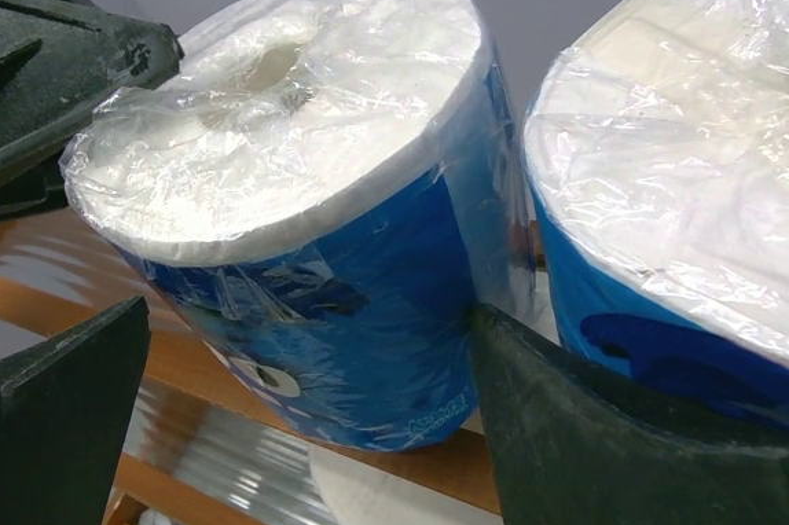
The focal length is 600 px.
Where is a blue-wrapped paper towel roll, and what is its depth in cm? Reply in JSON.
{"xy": [293, 182], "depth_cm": 11.5}
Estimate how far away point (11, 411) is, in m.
0.09
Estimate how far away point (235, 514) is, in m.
0.33
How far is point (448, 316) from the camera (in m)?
0.14
